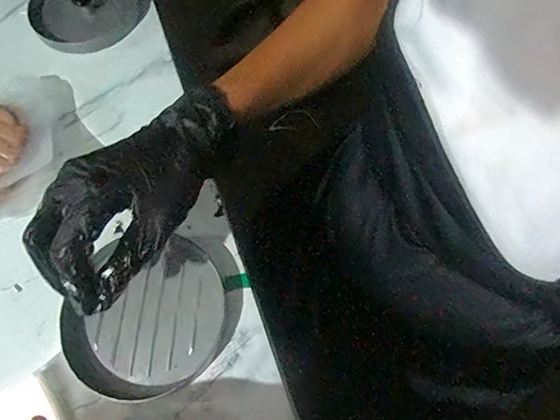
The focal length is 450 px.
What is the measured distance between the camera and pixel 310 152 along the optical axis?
0.386 metres

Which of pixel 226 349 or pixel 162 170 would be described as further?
pixel 226 349

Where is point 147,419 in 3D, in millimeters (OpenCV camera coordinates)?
(-90, 142, 316)

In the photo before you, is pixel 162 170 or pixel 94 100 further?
pixel 94 100

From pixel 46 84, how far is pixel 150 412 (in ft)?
1.015

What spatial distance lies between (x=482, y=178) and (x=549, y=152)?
0.039m

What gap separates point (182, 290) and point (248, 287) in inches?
1.95

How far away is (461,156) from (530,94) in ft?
0.165

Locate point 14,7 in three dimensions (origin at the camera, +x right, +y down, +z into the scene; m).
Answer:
(-0.280, -0.213, 0.467)

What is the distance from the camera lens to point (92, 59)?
1.433 feet

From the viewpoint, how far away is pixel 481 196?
0.247 meters

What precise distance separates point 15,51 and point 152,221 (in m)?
0.303

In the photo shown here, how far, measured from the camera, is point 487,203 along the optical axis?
245mm

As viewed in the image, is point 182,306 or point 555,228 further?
point 182,306

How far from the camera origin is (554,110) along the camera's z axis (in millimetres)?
204

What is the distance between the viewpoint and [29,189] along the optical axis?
356 mm

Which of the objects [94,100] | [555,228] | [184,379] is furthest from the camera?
[94,100]

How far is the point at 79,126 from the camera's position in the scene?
407 mm

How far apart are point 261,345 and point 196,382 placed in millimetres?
51

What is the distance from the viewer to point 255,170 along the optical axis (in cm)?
38.0

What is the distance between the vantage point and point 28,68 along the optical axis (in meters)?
0.440

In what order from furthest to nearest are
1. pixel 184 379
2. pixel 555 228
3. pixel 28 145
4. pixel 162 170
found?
pixel 28 145 → pixel 184 379 → pixel 162 170 → pixel 555 228

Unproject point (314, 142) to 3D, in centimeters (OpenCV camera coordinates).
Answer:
(2.9, -5.8, 38.4)
